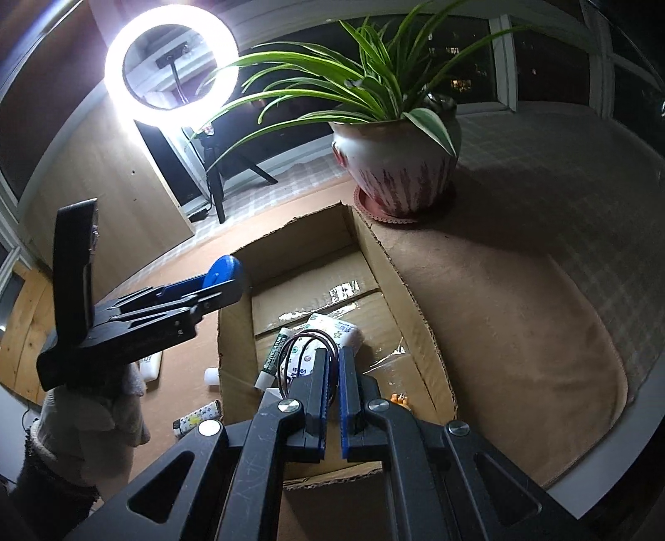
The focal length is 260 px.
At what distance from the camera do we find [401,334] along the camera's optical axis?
23.2 cm

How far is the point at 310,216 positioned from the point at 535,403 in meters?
0.300

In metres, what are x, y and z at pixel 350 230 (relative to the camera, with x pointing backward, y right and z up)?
(-0.303, 0.021, 0.071)

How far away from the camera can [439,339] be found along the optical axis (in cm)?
22.2

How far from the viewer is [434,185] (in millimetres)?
261

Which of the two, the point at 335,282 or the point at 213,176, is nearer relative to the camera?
the point at 335,282

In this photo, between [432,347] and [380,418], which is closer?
[380,418]

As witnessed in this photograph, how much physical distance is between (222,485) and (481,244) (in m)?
0.316

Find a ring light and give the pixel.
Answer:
(171, 65)

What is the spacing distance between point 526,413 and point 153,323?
0.282 meters

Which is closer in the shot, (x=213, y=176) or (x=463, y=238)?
(x=463, y=238)

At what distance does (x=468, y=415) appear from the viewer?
0.575ft

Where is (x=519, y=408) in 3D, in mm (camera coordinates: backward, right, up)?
(-159, 159, -101)

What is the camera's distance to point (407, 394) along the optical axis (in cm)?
19.8

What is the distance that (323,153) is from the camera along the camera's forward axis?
0.534 m

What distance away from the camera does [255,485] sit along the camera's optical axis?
0.045 metres

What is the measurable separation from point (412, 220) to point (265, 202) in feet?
0.977

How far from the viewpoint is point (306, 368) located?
210 millimetres
